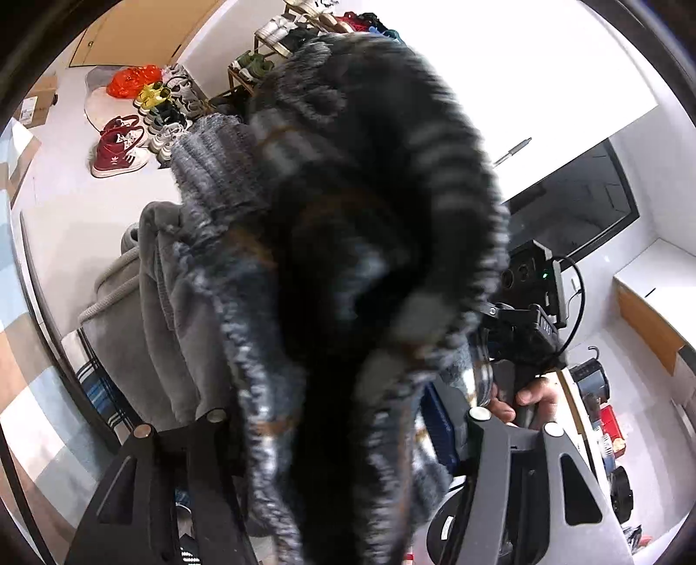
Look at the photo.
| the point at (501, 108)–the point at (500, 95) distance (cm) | 6 |
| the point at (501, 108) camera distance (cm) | 73 |
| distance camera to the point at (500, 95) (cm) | 70 |
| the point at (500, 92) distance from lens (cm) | 70 |
